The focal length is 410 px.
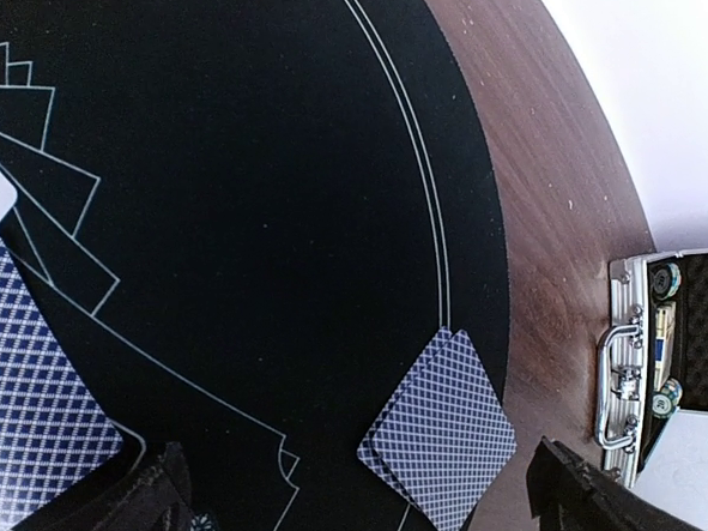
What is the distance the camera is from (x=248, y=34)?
11.3 centimetres

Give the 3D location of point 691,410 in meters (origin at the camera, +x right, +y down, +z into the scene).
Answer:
(0.424, 0.185, 0.366)

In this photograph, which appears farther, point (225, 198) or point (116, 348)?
point (225, 198)

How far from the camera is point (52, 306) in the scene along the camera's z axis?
0.259ft

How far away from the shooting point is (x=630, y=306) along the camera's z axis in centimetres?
27.3

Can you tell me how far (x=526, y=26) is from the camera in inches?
9.42

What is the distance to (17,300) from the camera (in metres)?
0.073

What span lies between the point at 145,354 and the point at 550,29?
1.161ft

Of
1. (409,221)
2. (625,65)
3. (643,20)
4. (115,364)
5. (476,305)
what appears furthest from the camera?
(625,65)

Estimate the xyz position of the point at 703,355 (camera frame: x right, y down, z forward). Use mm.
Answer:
(425, 112, 359)

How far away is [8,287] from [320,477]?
10.7 cm

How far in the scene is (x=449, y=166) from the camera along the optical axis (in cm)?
16.6

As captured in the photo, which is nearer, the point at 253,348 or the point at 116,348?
the point at 116,348

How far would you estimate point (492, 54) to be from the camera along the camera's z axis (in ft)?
0.669

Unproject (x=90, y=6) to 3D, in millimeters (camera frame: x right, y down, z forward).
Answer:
(-75, -73, 82)

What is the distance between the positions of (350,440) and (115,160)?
0.111m

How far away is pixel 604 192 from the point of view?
0.301 metres

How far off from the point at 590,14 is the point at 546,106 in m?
0.144

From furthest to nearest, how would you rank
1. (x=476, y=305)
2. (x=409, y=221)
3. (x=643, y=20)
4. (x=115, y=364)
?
(x=643, y=20) > (x=476, y=305) > (x=409, y=221) > (x=115, y=364)

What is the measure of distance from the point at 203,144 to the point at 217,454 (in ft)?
0.285

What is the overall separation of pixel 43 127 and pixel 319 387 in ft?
0.356

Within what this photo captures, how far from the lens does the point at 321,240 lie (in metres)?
0.126

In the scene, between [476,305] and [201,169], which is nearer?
[201,169]
